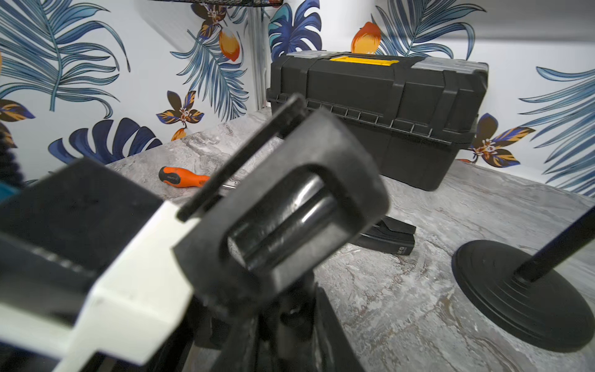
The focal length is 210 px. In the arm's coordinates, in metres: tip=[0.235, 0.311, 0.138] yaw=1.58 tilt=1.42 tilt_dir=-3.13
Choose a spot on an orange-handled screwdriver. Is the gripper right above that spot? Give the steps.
Orange-handled screwdriver: pixel (178, 177)
Spot straight below the gripper: below the picture
Error right in the picture ≈ -0.208 m
Error up in the picture ≈ 0.272 m
Picture right, in the arm's axes = (cos(yaw), sin(yaw)) = (cos(1.58), sin(1.58)) = (-0.009, 1.000)
Picture up, in the arm's axes = (-sin(yaw), cos(yaw)) = (-1.000, -0.009)
Move = error right × picture right + error up × picture up = -0.208 × (-0.009, 1.000) + 0.272 × (-1.000, -0.009) = (-0.270, -0.210) m
Goal = tip + move = (0.235, 0.311) + (-0.270, -0.210) = (-0.035, 0.101) m
Distance to move = √((-0.270)² + (-0.210)²) = 0.342 m
Lined up (within 0.02 m)? 0.342 ≥ 0.02, so no
